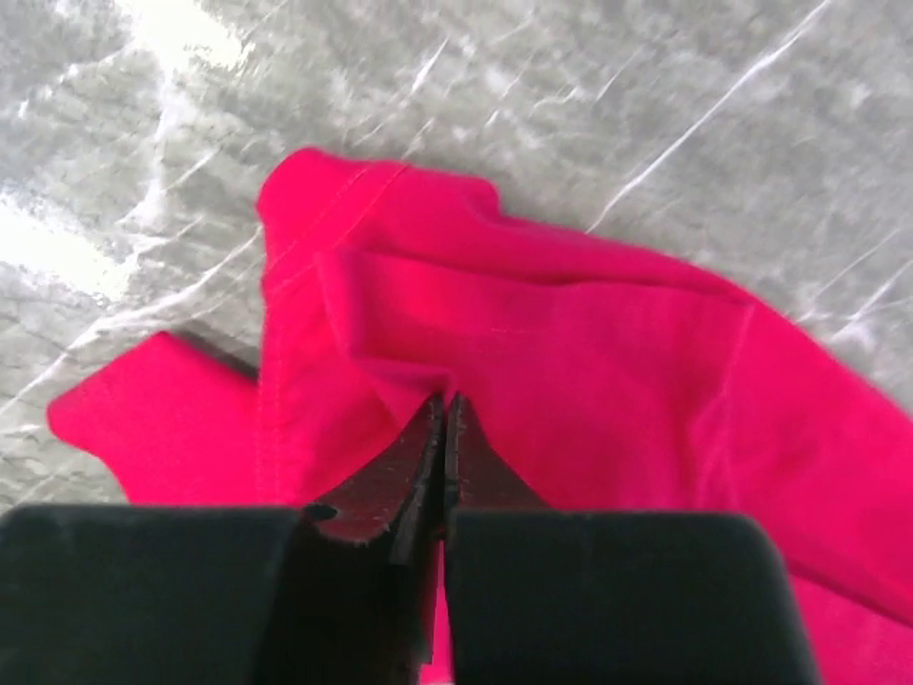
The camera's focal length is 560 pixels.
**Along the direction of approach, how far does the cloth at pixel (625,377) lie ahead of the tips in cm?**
3.9

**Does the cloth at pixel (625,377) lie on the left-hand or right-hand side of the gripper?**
right

